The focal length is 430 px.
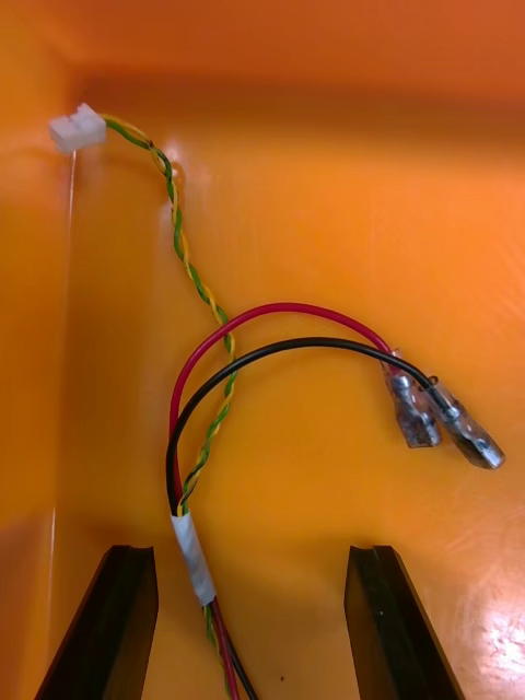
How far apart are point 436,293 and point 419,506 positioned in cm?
4.8

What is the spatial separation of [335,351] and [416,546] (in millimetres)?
49

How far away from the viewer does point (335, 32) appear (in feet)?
0.245

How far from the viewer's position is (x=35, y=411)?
10.1 cm

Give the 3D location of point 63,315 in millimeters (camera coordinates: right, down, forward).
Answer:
(-46, -8, 104)

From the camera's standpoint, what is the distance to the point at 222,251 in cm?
9.6

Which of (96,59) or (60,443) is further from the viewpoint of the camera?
(60,443)

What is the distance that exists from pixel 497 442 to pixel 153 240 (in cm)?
8.8

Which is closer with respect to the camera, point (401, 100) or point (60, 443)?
point (401, 100)

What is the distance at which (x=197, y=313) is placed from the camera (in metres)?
0.099

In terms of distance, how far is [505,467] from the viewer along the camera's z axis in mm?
93

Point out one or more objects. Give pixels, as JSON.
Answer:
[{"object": "cable", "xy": [194, 557]}]

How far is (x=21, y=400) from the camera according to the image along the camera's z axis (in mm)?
96

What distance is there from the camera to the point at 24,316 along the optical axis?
93 mm

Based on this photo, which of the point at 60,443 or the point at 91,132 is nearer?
the point at 91,132

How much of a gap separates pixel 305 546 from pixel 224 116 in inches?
3.93

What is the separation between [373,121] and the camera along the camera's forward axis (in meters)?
0.088

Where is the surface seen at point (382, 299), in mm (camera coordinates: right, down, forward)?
(28, -11, 92)
